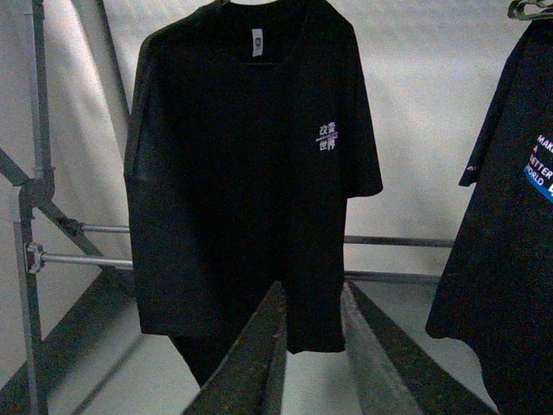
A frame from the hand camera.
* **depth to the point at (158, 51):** 371 mm
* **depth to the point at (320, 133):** 541 mm
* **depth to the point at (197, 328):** 402 mm
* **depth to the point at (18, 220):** 949 mm
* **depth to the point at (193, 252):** 402 mm
